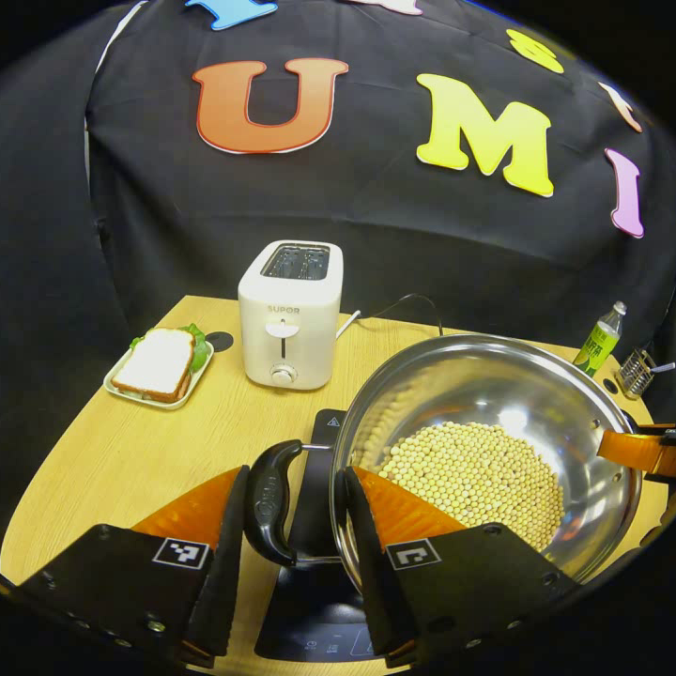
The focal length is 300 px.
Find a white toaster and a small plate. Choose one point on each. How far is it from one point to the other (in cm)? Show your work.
White toaster: pixel (290, 287), depth: about 31.6 cm
Small plate: pixel (127, 395), depth: about 33.2 cm
Offset across the image: about 25.8 cm
Depth offset = 33.2 - 31.6 = 1.6 cm
Distance = sqrt(offset across the image^2 + depth offset^2) = sqrt(25.8^2 + 1.6^2) = 25.8 cm
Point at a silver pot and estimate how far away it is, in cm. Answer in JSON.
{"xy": [469, 376], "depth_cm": 22.4}
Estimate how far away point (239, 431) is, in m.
0.33
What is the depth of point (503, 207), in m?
0.48
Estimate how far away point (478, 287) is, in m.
0.59
